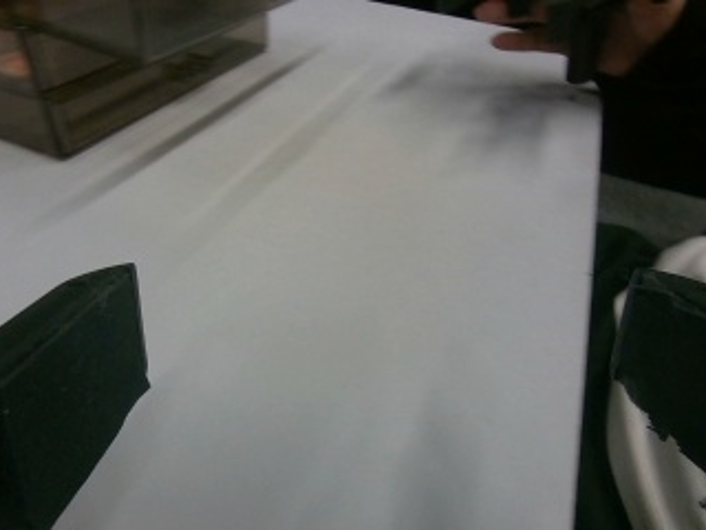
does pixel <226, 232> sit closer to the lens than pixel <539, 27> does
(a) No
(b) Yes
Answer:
(b) Yes
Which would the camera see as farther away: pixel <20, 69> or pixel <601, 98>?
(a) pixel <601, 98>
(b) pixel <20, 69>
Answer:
(a) pixel <601, 98>
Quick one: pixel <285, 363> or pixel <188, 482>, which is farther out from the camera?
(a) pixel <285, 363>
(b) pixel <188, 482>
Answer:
(a) pixel <285, 363>
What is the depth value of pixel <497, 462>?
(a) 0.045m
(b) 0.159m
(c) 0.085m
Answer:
(b) 0.159m
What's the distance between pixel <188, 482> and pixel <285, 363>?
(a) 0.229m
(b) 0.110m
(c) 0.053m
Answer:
(c) 0.053m
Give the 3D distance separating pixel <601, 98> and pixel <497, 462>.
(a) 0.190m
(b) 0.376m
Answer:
(b) 0.376m
